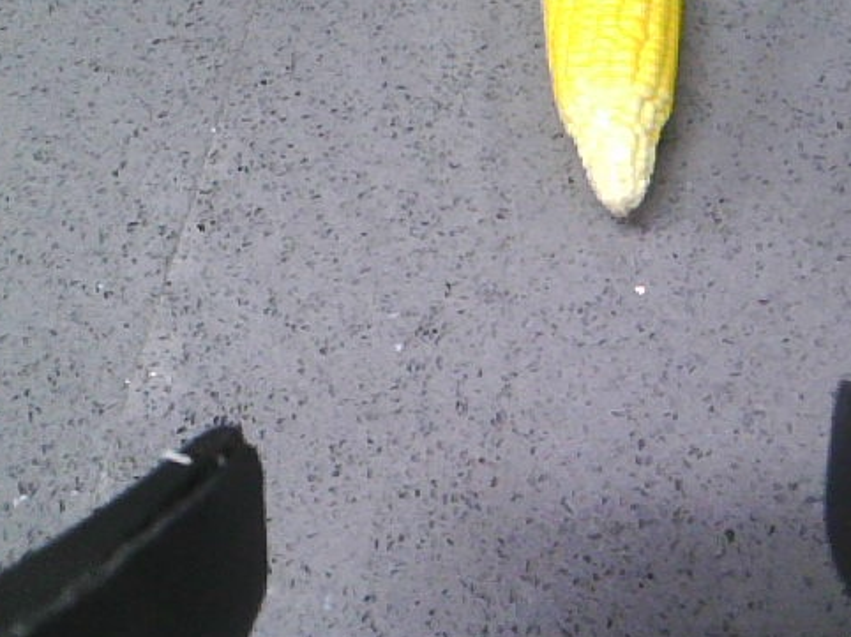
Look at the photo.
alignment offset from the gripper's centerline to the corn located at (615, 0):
right 0.8 inches and up 1.8 inches
